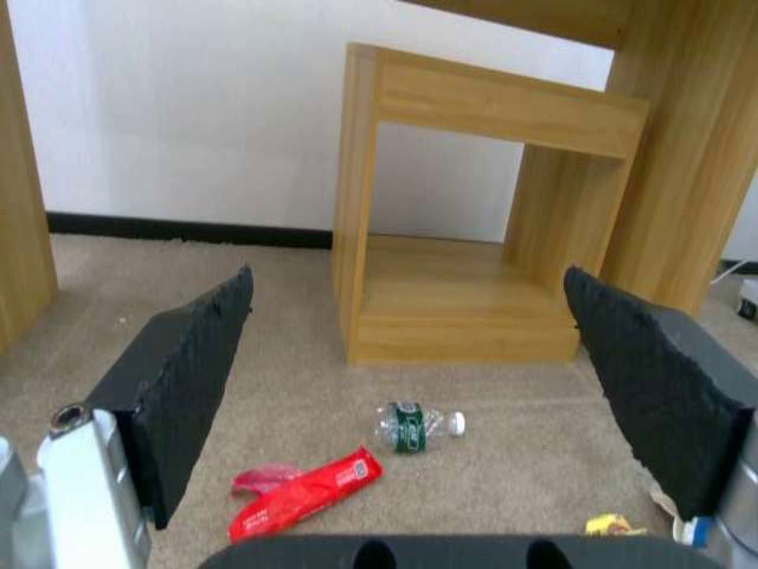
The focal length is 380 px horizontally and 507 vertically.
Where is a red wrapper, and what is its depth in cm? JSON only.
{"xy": [312, 492], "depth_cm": 53.5}
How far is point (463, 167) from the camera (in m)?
1.255
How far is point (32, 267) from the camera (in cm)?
76.9
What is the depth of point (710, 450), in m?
0.078
